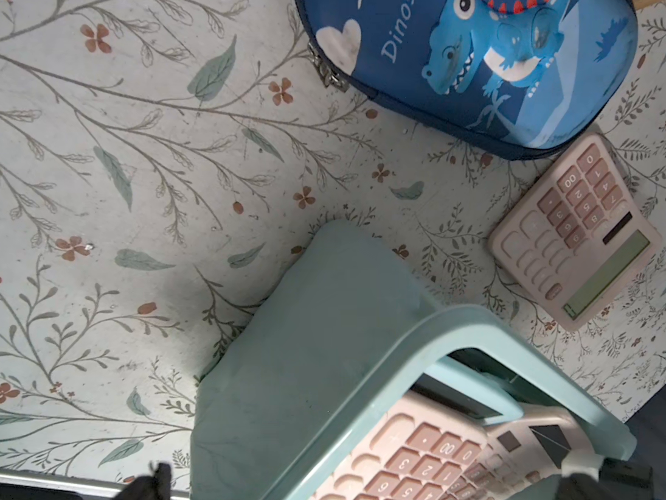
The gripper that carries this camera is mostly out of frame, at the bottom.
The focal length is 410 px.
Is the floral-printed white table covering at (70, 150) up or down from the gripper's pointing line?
up
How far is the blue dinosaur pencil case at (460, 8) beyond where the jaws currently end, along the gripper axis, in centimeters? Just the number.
17.4
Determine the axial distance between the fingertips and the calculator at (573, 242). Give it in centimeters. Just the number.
26.9
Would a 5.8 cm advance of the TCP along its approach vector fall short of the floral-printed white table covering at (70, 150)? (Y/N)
Y
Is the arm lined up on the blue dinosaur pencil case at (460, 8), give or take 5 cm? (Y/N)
N
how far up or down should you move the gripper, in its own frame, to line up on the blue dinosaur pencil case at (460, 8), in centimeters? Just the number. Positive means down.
-10.2
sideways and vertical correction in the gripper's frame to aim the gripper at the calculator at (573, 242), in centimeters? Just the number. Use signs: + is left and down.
[-19.3, 6.0]
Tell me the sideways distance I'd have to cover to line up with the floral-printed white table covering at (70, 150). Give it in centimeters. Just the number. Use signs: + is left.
14.1
